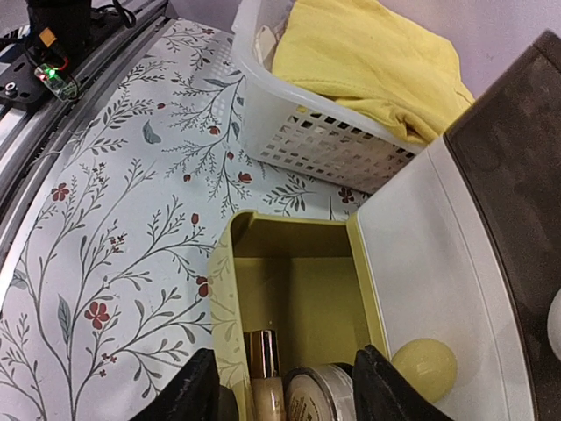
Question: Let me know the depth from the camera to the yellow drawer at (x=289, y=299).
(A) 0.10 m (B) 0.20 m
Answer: (B)

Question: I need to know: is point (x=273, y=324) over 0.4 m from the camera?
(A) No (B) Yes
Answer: (A)

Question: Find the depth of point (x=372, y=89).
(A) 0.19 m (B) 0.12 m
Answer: (A)

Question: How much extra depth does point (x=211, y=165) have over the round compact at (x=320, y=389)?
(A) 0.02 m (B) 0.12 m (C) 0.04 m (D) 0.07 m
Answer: (B)

